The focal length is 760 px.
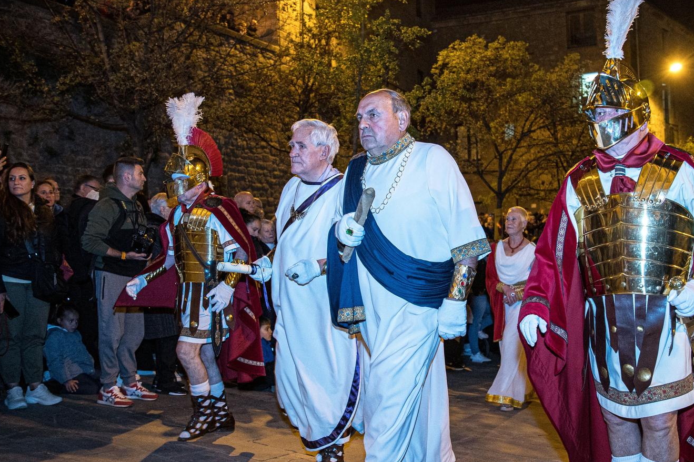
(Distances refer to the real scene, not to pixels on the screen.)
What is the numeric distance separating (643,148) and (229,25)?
1811cm

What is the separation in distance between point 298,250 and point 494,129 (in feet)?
78.4

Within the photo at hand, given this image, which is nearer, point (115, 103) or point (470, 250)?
point (470, 250)

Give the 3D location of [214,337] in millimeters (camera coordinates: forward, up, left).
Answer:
(6519, -892, 1105)

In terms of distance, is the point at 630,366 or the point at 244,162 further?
the point at 244,162

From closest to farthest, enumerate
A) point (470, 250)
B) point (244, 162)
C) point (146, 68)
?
1. point (470, 250)
2. point (146, 68)
3. point (244, 162)

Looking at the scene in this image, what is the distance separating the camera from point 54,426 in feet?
23.0

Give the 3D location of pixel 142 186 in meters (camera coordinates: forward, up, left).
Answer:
(8.82, 0.50, 2.29)

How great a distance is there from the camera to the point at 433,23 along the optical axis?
40227 mm

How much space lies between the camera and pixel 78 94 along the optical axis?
17634 millimetres

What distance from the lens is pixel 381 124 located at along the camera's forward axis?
4473 millimetres

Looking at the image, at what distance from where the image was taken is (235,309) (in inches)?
266

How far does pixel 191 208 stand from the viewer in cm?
661

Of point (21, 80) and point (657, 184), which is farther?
point (21, 80)

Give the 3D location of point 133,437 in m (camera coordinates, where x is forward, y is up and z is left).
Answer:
(6.57, -1.73, 1.78)

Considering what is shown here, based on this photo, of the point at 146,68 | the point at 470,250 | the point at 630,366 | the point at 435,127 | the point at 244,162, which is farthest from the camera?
the point at 435,127

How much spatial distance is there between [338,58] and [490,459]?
15.3 meters

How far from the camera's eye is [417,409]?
13.9 feet

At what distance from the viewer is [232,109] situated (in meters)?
18.1

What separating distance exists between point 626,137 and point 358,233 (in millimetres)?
1550

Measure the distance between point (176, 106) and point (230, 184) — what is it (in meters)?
16.0

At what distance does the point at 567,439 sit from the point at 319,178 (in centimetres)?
258

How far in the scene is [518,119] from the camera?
27979 millimetres
